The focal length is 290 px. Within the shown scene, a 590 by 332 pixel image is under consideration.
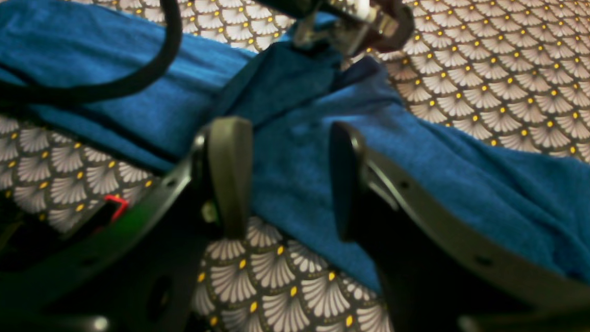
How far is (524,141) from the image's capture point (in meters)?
0.25

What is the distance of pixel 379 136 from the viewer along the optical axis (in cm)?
22.2

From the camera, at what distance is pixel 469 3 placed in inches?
13.11

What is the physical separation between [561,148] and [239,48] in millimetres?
303

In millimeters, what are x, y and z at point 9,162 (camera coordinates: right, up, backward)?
(-235, 3, -226)

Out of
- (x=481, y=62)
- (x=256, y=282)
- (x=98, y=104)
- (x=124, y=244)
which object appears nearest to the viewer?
(x=124, y=244)

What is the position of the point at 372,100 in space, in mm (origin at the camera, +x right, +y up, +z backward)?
(65, 55, -239)

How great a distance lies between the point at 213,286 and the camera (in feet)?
0.62

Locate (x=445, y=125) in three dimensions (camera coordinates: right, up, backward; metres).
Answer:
(0.133, 0.036, -0.255)

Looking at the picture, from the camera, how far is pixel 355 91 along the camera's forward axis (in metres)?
0.24

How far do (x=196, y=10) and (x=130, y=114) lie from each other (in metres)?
0.16

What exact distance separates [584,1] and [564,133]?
8.53 inches

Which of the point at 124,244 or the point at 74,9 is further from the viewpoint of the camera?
the point at 74,9

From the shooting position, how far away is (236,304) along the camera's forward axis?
0.18 meters

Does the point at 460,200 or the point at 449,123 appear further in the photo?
the point at 449,123

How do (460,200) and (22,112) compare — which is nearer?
(460,200)

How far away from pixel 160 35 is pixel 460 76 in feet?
0.99

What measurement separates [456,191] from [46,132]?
334 millimetres

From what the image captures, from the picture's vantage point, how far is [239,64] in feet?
0.89

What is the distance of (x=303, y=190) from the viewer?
214 mm

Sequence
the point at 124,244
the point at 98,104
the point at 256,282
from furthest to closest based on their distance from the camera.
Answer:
the point at 98,104 → the point at 256,282 → the point at 124,244

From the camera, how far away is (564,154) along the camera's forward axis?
0.794 ft

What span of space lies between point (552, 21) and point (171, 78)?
41.3cm
